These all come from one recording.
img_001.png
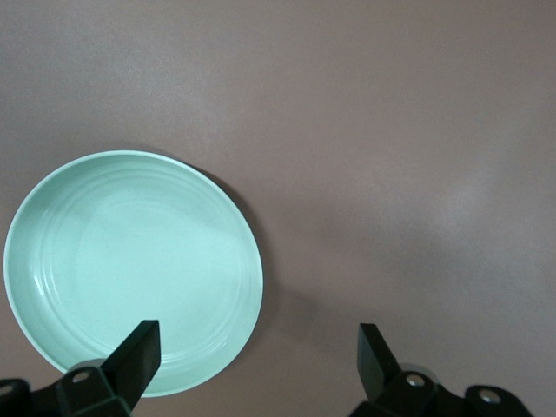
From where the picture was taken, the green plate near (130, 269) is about 281 millimetres away.
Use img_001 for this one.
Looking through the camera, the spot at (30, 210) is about 254 millimetres away.
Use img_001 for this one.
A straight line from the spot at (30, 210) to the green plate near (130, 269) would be 86 millimetres long.
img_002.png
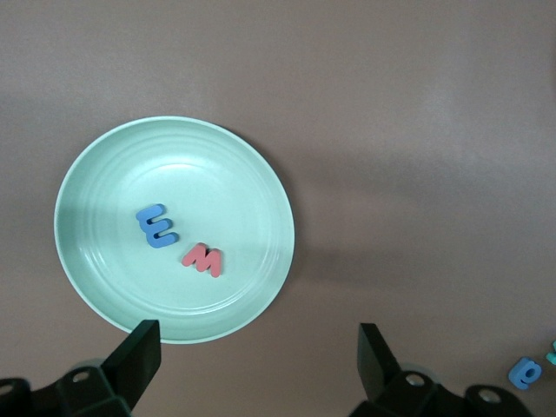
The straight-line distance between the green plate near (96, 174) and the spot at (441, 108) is 307 millimetres.
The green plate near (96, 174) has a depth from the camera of 283 millimetres.
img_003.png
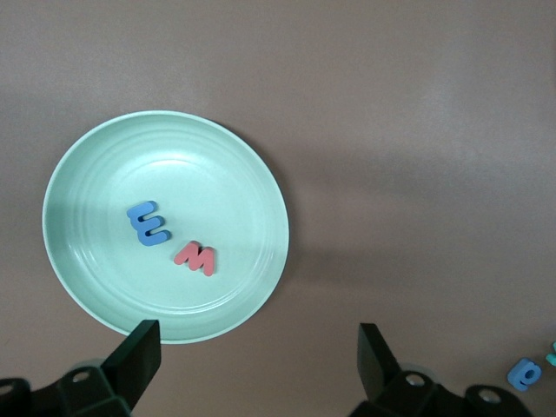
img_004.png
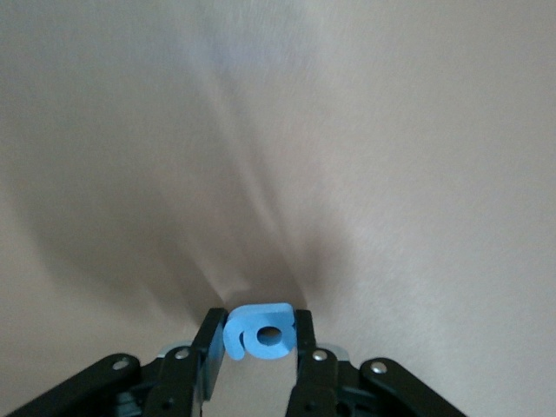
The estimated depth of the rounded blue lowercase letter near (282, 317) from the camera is 141 millimetres.
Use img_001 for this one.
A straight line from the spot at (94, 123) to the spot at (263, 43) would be 148 millimetres long.
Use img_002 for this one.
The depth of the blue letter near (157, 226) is 297 millimetres.
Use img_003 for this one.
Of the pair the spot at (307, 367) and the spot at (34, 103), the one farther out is the spot at (307, 367).
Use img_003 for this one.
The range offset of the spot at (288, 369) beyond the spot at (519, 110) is 45 millimetres.
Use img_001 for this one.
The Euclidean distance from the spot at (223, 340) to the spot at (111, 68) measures 236 millimetres.
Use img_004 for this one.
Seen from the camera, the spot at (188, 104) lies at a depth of 143 millimetres.
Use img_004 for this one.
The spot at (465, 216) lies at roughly 151 millimetres from the camera.
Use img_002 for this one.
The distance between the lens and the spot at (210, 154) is 290 millimetres.
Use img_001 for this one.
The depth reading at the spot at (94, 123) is 266 millimetres.
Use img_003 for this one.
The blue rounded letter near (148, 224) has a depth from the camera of 290 millimetres.
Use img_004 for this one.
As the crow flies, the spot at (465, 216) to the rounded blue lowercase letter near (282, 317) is 93 millimetres.
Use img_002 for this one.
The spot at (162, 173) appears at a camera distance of 294 millimetres.
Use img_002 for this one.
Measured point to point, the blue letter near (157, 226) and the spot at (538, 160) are 359 millimetres apart.
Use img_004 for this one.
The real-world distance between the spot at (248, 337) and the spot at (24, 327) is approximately 111 millimetres.
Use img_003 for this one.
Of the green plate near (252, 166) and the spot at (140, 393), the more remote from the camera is the green plate near (252, 166).
